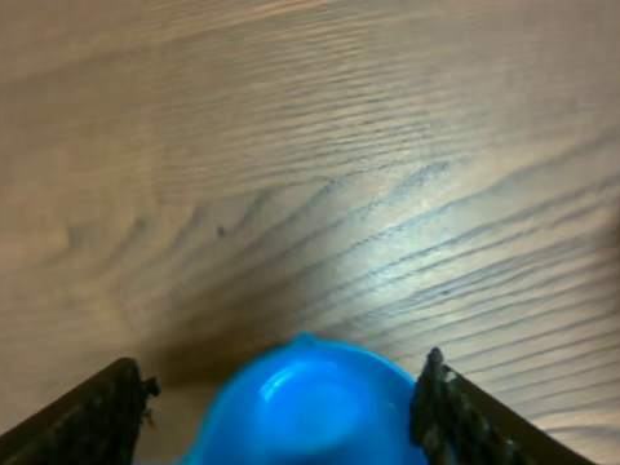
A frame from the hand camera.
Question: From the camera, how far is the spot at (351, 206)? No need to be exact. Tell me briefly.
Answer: 20 centimeters from the camera.

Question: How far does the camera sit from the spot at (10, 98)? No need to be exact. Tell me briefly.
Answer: Somewhere near 21 centimeters.

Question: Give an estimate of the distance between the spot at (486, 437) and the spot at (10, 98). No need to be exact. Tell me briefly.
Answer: 25 centimeters

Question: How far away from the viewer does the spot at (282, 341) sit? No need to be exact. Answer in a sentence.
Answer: It's about 19 centimeters away.

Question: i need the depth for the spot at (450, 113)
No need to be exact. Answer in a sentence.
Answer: I'd estimate 20 centimeters.

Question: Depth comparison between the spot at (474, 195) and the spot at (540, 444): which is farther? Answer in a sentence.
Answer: The spot at (474, 195) is deeper.

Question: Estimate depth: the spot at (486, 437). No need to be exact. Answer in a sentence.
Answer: I'd estimate 7 centimeters.

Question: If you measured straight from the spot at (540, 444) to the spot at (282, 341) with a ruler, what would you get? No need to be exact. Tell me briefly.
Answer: 14 centimeters

